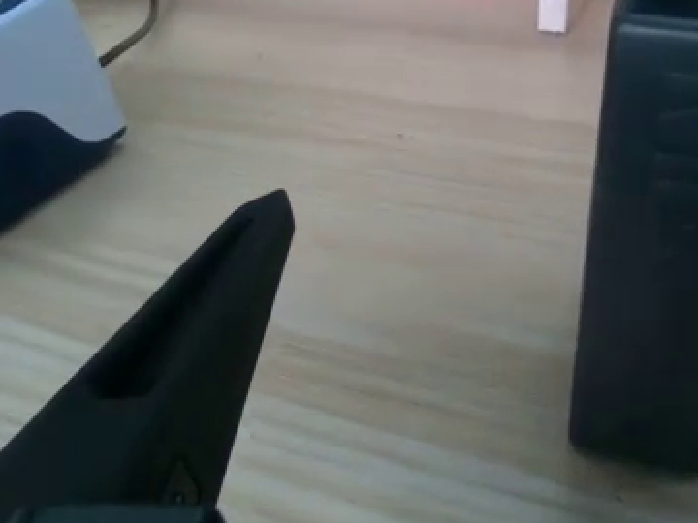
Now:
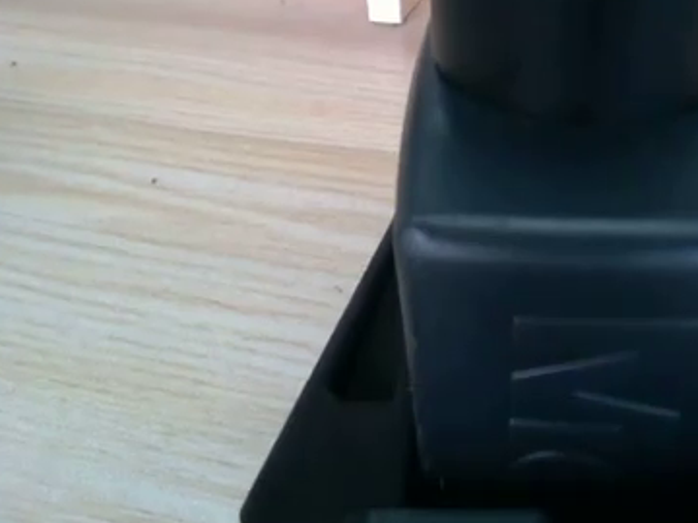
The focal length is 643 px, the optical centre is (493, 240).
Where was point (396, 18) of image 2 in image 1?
[561, 27]
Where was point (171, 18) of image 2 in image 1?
[371, 26]
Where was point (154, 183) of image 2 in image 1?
[398, 136]
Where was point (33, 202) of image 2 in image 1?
[311, 146]
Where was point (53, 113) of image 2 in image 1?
[302, 89]
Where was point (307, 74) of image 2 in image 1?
[495, 67]
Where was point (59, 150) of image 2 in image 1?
[317, 113]
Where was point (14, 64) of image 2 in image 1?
[261, 57]
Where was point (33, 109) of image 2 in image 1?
[287, 86]
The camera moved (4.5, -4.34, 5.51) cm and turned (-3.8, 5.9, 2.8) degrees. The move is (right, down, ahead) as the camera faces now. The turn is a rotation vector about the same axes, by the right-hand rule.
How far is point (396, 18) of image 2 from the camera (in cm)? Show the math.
In image 1: (561, 27)
Lens distortion: small
Corrected for the turn = (561, 27) rotated by (3.8, -5.9, -2.8) degrees = (484, -22)
Disparity in x = 484 - 396 = 88 px
Pixels from centre = 484 - 493 = -9 px
Depth = (focal length * move right - pixels from centre * move ahead) / disparity = (643 * 4.5 - (-9) * 5.51) / 88 = (2893.5 - (-49.59)) / 88 = 2943.09 / 88 = 33.4 cm
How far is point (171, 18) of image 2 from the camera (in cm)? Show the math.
In image 1: (371, 26)
Lens distortion: small
Corrected for the turn = (371, 26) rotated by (3.8, -5.9, -2.8) degrees = (285, -21)
Disparity in x = 285 - 171 = 114 px
Pixels from centre = 285 - 493 = -208 px
Depth = (focal length * move right - pixels from centre * move ahead) / disparity = (643 * 4.5 - (-208) * 5.51) / 114 = (2893.5 - (-1146.08)) / 114 = 4039.58 / 114 = 35.4 cm
